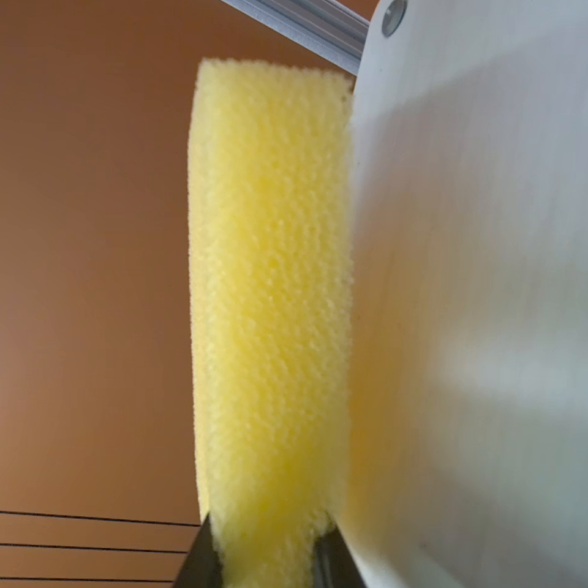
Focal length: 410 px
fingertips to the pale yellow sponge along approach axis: 16 mm
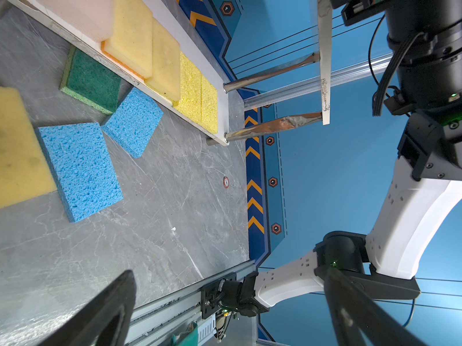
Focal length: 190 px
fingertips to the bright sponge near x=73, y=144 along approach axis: 196 mm
